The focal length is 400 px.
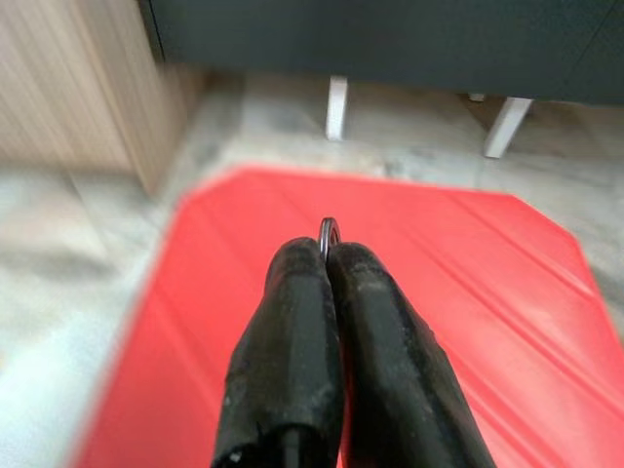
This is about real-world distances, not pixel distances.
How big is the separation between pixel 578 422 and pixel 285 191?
20.2cm

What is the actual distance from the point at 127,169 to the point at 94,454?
0.703m

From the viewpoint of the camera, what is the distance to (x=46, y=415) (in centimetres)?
57.5

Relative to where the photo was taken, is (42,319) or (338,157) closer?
(42,319)

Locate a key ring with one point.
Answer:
[330, 231]

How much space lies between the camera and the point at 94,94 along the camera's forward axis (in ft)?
2.112

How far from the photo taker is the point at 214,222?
24.9 cm

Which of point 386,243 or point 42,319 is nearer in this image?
point 386,243

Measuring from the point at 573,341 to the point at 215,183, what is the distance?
234 millimetres

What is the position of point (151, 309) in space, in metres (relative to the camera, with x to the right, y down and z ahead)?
(-0.084, 0.044, 0.209)

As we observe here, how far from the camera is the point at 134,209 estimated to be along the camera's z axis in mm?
826

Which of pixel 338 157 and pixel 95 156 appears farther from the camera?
pixel 338 157

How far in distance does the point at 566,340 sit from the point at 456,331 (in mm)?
58

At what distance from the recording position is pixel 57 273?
0.724 m

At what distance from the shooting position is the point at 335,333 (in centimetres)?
6.1

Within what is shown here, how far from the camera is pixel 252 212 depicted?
10.10 inches

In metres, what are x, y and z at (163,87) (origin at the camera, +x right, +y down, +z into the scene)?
(-0.304, -0.289, 0.812)

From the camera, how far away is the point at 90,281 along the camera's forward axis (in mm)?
716
